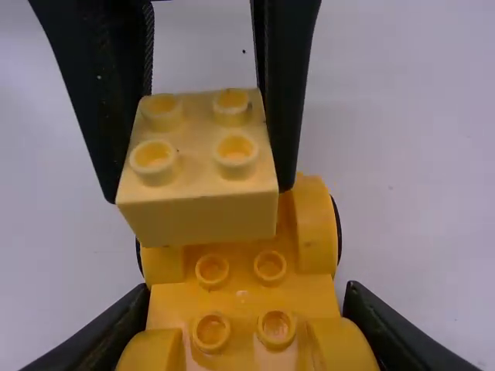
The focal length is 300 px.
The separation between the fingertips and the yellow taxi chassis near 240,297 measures 0.015 metres.
